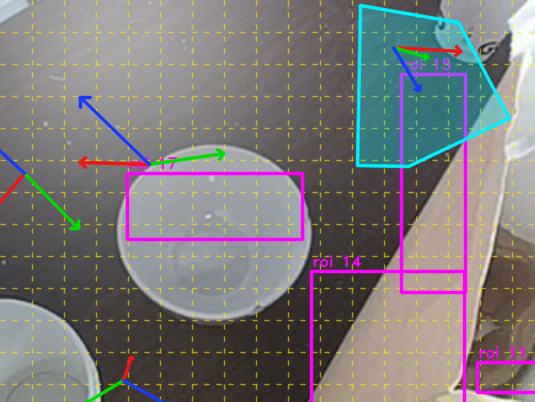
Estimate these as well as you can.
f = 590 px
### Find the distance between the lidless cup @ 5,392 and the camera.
around 317mm

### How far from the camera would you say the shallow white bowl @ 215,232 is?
around 402mm

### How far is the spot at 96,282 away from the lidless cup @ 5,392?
around 102mm

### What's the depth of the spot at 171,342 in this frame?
around 377mm

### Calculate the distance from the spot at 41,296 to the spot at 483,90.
around 420mm

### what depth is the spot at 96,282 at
around 390mm

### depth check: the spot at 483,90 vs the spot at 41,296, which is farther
the spot at 483,90

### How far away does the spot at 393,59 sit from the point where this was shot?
around 524mm

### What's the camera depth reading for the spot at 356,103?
around 492mm

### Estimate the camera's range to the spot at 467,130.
around 495mm

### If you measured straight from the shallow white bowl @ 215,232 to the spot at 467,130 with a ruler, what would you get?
around 247mm

